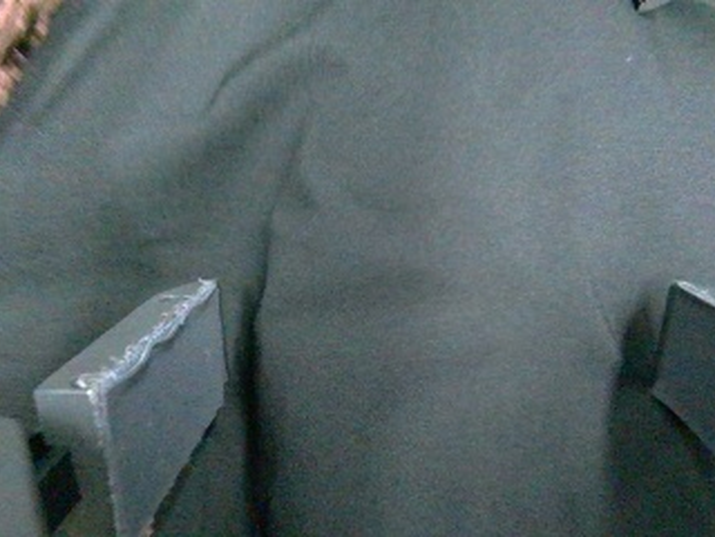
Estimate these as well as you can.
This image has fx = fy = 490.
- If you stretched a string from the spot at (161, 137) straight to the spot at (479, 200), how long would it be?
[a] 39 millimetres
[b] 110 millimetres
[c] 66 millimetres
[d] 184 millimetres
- c
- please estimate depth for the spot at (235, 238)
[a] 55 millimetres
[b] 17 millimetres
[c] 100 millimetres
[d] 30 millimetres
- c
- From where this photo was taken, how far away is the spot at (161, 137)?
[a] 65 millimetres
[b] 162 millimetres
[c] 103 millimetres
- c
